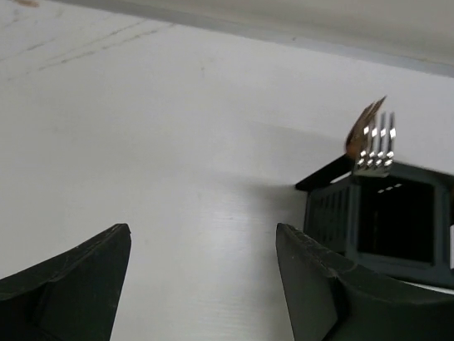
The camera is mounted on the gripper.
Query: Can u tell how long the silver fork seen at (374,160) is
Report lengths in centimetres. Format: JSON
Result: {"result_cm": 5.3}
